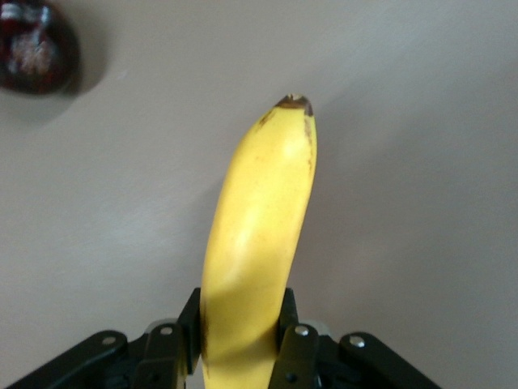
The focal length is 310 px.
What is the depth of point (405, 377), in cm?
9.1
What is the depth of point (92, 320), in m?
0.24
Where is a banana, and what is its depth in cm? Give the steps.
Location: (263, 200)
Edges: (210, 233), (294, 250)
Size in pixels = sqrt((294 - 210)**2 + (250 - 233)**2) = 86 px
True size ~ 3.5 cm
Depth = focal length * true size / size in pixels = 310 * 3.5 / 86 = 12.6 cm
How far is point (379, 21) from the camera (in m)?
0.21
